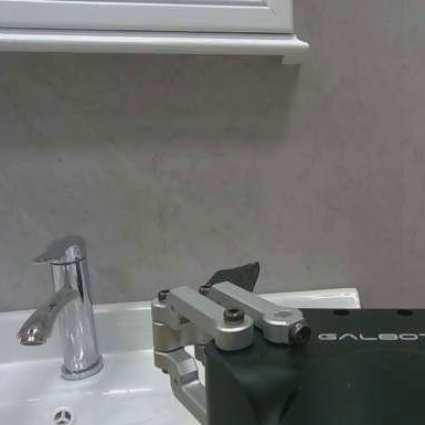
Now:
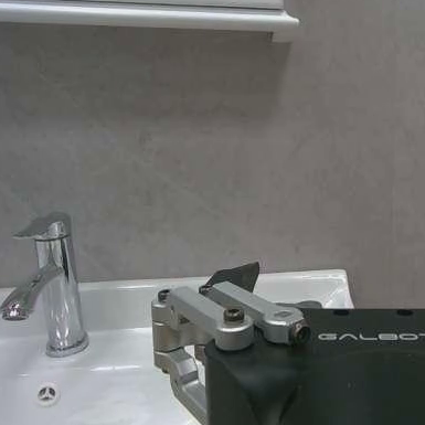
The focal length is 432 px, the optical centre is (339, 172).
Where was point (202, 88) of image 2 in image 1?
[213, 111]
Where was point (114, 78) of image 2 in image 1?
[127, 103]
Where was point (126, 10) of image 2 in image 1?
[140, 38]
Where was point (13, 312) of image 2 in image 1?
[31, 338]
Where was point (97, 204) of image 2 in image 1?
[111, 226]
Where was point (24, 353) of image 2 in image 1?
[40, 376]
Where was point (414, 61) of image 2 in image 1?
[422, 79]
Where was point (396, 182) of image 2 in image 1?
[406, 200]
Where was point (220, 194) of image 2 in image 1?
[231, 215]
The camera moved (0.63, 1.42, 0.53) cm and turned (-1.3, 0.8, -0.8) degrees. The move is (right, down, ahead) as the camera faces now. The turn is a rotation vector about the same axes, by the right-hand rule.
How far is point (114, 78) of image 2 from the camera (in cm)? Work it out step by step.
Match in image 1: (127, 103)
Lens distortion: small
Without the rotation = (127, 103) rotated by (1.3, -0.8, 0.8) degrees = (120, 89)
Shift in y = 89 − 78 = 11 px
Pixels from centre = 89 − 172 = -83 px
Depth = (focal length × move down − pixels from centre × move ahead) / shift = (432 × 1.42 − (-83) × 0.53) / 11 = (613.44 − (-43.99)) / 11 = 657.43 / 11 = 59.8 cm
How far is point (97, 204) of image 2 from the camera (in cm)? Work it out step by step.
Match in image 1: (111, 226)
Lens distortion: small
Without the rotation = (111, 226) rotated by (1.3, -0.8, 0.8) degrees = (103, 213)
Shift in y = 213 − 204 = 9 px, too small to triangulate
Estimated depth ≈ 62.2 cm
